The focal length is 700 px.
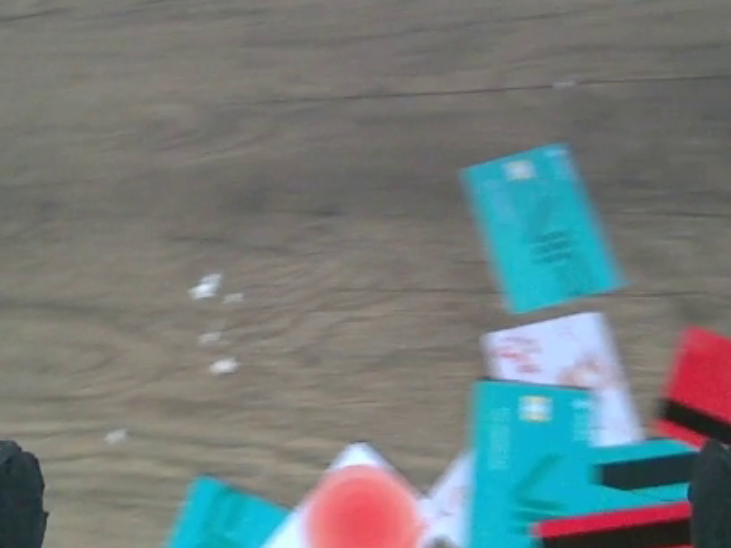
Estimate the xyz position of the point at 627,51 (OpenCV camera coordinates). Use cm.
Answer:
(14.8, -12.6, 38.8)

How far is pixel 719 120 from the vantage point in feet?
1.197

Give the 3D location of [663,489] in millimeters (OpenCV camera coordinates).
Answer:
(128, 93, 306)

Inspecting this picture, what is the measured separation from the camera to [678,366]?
0.324 meters

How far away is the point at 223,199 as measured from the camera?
0.391 m

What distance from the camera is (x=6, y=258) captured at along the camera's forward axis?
397 millimetres

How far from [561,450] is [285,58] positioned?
0.272m

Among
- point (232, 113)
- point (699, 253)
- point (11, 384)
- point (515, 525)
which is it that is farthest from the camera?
point (232, 113)

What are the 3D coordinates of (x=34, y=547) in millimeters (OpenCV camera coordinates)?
(-45, 37, 96)

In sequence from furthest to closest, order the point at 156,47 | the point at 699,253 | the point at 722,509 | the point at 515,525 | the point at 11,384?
the point at 156,47, the point at 11,384, the point at 699,253, the point at 515,525, the point at 722,509

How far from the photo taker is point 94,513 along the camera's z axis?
338 mm

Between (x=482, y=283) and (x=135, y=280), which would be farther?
(x=135, y=280)

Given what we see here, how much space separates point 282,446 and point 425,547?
0.080 meters

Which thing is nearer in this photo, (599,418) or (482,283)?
(599,418)

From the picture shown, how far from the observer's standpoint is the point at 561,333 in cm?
33.7

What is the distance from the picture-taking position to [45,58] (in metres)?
0.449

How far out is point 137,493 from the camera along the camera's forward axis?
0.339 meters

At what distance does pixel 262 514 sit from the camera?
327 mm

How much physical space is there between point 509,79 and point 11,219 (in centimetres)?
30.2

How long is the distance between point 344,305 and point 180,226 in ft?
0.350

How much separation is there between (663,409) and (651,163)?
127 mm

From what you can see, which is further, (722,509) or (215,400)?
(215,400)

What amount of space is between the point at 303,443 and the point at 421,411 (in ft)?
0.191
